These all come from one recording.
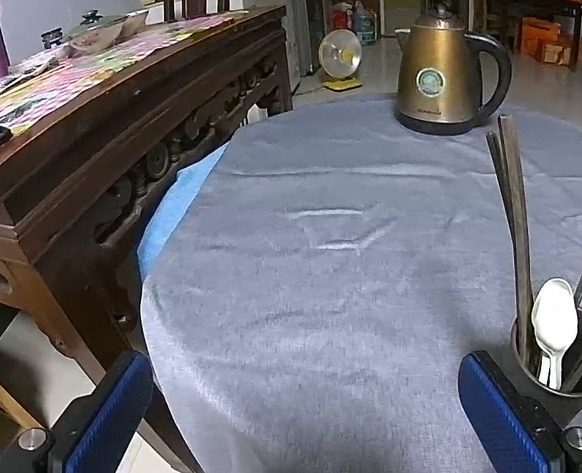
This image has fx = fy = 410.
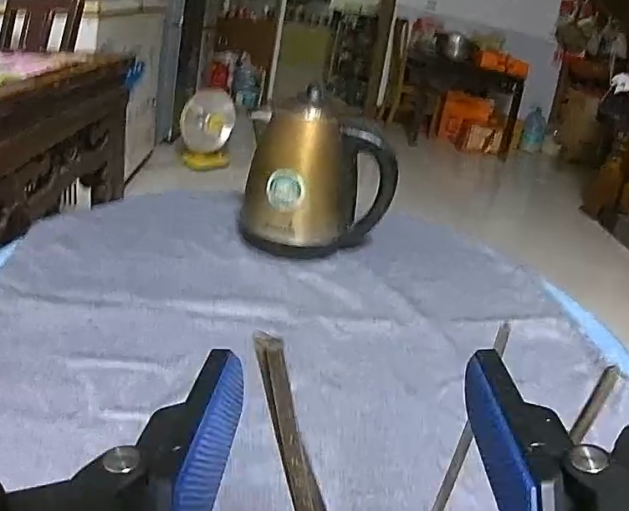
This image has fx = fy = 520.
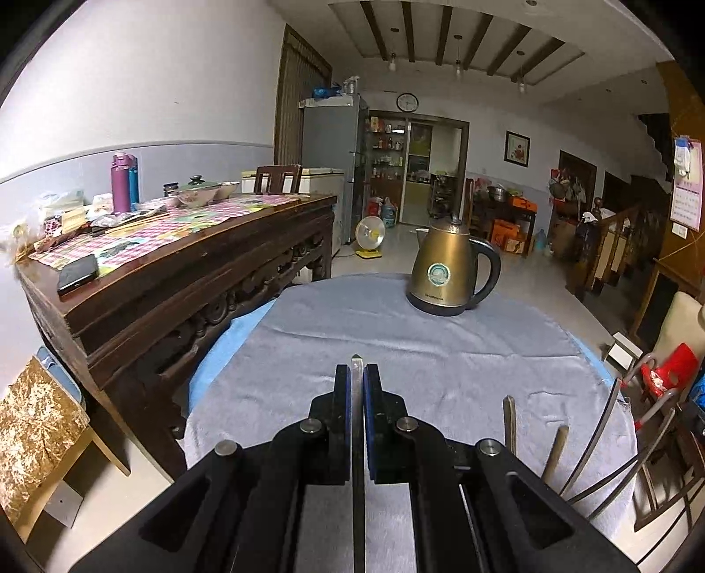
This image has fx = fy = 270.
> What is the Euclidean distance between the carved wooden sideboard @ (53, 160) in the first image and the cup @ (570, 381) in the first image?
Around 20.3 inches.
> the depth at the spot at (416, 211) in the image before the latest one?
106.9 inches or so.
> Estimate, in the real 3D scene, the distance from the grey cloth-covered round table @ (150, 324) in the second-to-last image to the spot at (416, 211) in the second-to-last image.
Roughly 91.1 inches.
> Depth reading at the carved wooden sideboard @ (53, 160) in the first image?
Roughly 15.0 inches from the viewpoint.
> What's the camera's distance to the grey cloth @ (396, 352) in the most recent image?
Roughly 19.2 inches from the viewpoint.
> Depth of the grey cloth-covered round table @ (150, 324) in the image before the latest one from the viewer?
The camera is 21.2 inches from the grey cloth-covered round table @ (150, 324) in the image before the latest one.
